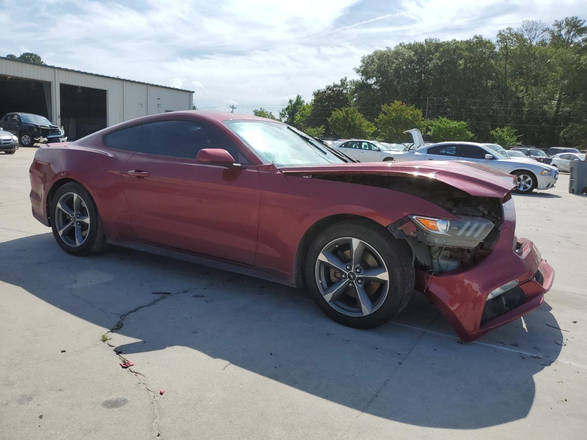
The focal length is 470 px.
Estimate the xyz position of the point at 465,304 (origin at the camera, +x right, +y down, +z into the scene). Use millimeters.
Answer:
(1085, 535, 2963)

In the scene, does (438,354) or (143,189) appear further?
(143,189)

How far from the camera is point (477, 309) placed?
2953mm

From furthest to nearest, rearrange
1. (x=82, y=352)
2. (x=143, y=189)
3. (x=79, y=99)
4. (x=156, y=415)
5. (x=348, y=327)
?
1. (x=79, y=99)
2. (x=143, y=189)
3. (x=348, y=327)
4. (x=82, y=352)
5. (x=156, y=415)

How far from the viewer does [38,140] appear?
2402 cm

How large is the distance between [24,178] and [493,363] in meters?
10.9

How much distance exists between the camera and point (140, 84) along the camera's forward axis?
3862cm

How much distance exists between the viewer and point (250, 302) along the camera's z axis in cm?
373

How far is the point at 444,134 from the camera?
4366 centimetres

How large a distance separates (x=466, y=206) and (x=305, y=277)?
4.30 ft

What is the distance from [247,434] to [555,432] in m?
1.47

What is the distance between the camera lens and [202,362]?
2770mm

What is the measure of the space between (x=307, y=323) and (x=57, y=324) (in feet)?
5.63

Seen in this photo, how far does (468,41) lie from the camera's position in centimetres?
6712

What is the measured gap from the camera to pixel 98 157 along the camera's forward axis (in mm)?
4473

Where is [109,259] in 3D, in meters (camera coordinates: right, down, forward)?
(-1.83, 0.39, 4.67)

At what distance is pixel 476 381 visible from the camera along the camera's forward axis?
2.69 m

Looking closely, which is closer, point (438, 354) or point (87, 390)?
point (87, 390)

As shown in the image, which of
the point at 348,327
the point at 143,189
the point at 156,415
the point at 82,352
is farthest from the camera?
the point at 143,189

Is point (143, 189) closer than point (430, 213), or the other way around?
point (430, 213)

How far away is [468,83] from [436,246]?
7179 cm

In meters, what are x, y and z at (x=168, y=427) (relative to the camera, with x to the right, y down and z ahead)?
(-0.58, 0.96, 2.17)

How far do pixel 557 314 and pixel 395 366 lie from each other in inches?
72.1
